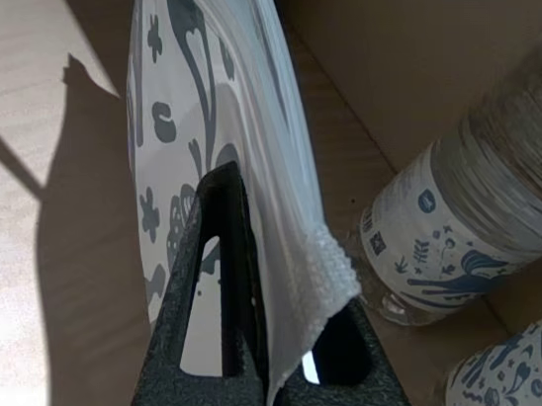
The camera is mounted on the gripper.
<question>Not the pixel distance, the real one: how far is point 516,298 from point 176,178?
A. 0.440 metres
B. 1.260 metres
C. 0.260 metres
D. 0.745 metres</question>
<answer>C</answer>
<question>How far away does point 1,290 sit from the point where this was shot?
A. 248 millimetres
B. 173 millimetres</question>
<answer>A</answer>
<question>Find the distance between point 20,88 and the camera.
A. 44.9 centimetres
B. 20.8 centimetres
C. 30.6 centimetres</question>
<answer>C</answer>
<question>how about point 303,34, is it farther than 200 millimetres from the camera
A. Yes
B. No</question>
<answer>A</answer>
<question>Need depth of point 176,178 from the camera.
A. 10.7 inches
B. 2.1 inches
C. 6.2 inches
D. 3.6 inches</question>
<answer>C</answer>
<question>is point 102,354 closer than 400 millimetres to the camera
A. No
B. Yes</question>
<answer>B</answer>
